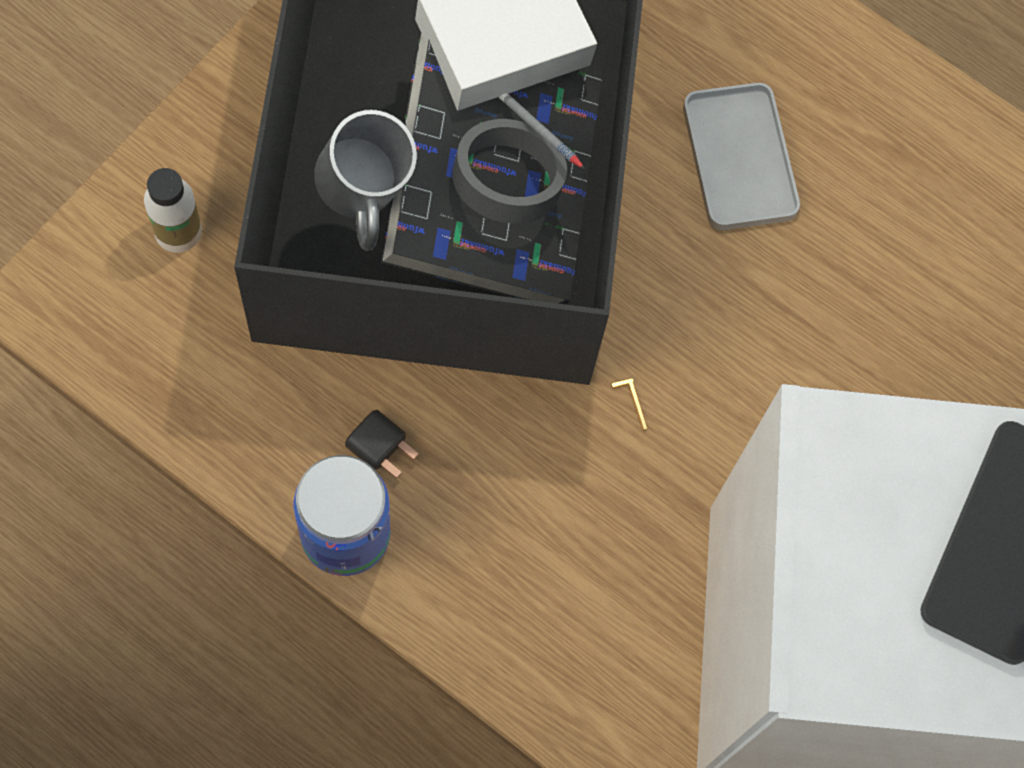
Looking at this photo, what's the depth of the pen seen at <541, 129>?
Answer:
Somewhere near 1.55 m.
I need to know which of the mug seen at <367, 166> and the point at <183, 662> is farther from the camera.
Answer:
My answer is the point at <183, 662>.
I want to know how far the tray seen at <740, 156> is from the camera.
Answer:
Roughly 1.71 m.
Which of the two, the jar seen at <342, 515> or the point at <283, 579>, is further from the camera?
Answer:
It would be the point at <283, 579>.
Could you figure out which of the point at <652, 591> and the point at <131, 107> is farther away?
Answer:
Looks like the point at <131, 107>.
